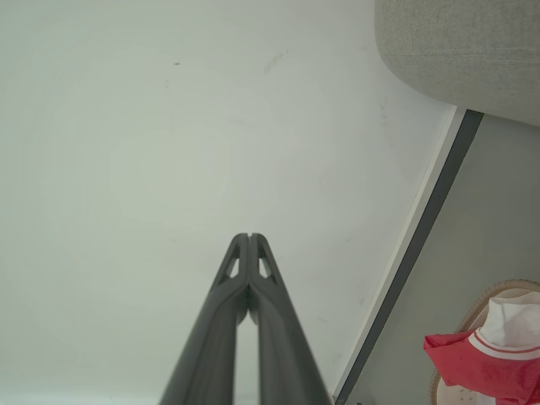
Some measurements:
Q: Is point <148, 90> nearer the camera than point <93, 290> is?
A. No B. Yes
A: B.
Q: camera to point <8, 39> distance pls
A. 0.42 meters B. 0.15 meters C. 0.25 meters
A: A.
Q: Is point <165, 171> or point <492, 314> the nearer one?
A. point <492, 314> B. point <165, 171>
A: A.
Q: Can you measure point <111, 111> to point <93, 290>?
A. 0.76 meters B. 0.44 meters C. 1.32 meters D. 2.27 meters
A: B.
